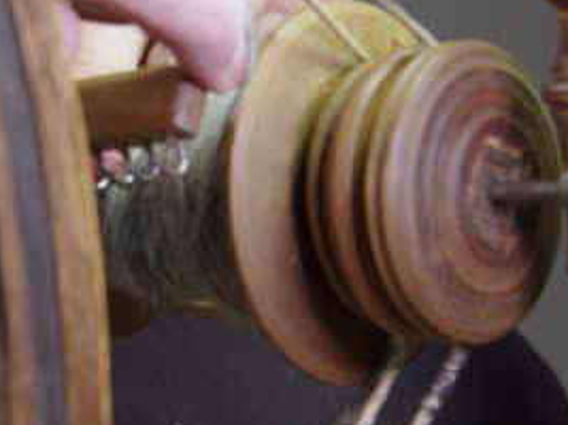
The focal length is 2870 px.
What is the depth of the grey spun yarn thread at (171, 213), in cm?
78.9
